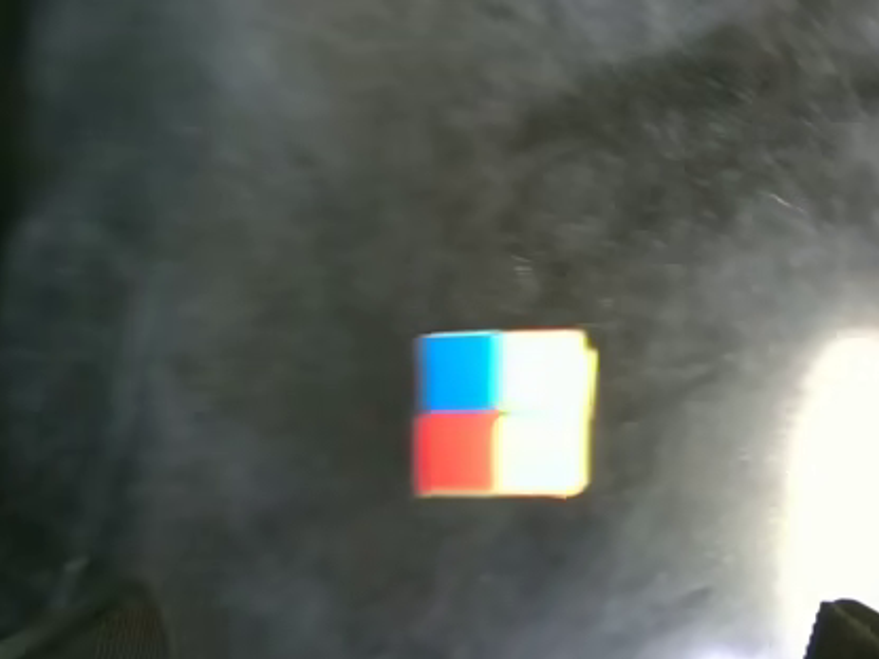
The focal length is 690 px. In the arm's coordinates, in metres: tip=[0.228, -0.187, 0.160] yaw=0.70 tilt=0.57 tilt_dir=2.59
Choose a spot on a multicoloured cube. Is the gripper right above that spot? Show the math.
Multicoloured cube: pixel (503, 415)
Where the gripper would land: (585, 490)
Gap right in the image ≈ -0.022 m
Gap up in the image ≈ 0.026 m
Image right, in the arm's axes = (cos(yaw), sin(yaw)) = (cos(0.70), sin(0.70)) = (0.765, 0.644)
Image up, in the arm's axes = (-sin(yaw), cos(yaw)) = (-0.644, 0.765)
Move = gap right × image right + gap up × image up = -0.022 × (0.765, 0.644) + 0.026 × (-0.644, 0.765) = (-0.034, 0.006) m
Target = tip + move = (0.228, -0.187) + (-0.034, 0.006) = (0.194, -0.181) m
Length of the move = √((-0.034)² + 0.006²) = 0.035 m
Lined up (within 0.02 m)? 0.035 ≥ 0.02, so no
